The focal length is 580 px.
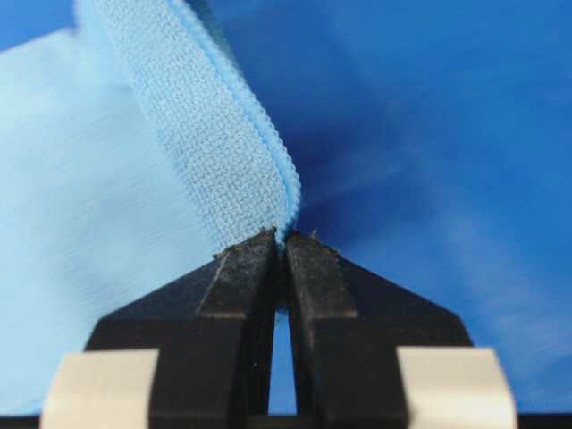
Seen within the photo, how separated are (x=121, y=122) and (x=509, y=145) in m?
0.156

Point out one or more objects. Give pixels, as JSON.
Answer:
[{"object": "stitched hem", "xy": [224, 152]}]

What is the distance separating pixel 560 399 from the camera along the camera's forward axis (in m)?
0.224

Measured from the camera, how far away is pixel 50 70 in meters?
0.224

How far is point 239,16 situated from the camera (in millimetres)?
247

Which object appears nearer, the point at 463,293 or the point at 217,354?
the point at 217,354

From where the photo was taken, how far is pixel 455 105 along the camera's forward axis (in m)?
0.242

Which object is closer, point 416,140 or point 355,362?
point 355,362

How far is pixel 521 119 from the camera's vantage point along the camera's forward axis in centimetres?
24.2

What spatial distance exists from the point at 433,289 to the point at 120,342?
17.3 cm

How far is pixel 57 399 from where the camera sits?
68mm

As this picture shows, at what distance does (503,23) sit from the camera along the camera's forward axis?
0.250m

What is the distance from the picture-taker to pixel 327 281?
0.104m

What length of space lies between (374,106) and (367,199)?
0.040 meters

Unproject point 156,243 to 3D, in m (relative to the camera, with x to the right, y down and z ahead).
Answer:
(-0.046, 0.008, 0.213)

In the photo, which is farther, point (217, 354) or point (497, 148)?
point (497, 148)

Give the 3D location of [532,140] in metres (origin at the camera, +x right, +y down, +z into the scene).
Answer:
(0.104, -0.034, 0.241)
